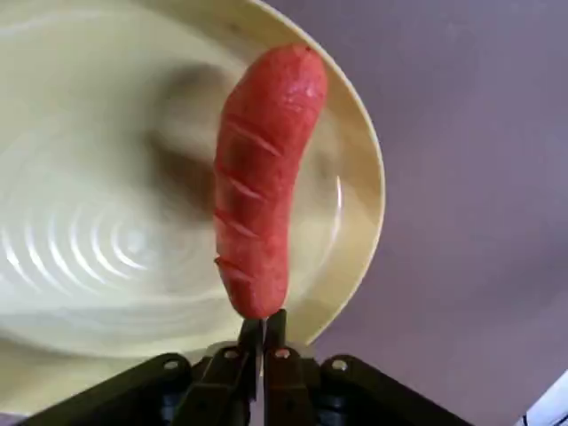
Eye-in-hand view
The actual length of the sausage located at [272, 106] is close to 3in.
From the camera's viewpoint, the farther of the yellow plate located at [115, 86] and the sausage located at [272, 106] is the yellow plate.
Edge to edge, the sausage located at [272, 106] spans 1in.
distance from the yellow plate located at [115, 86] to the sausage located at [272, 106] is roughly 2in
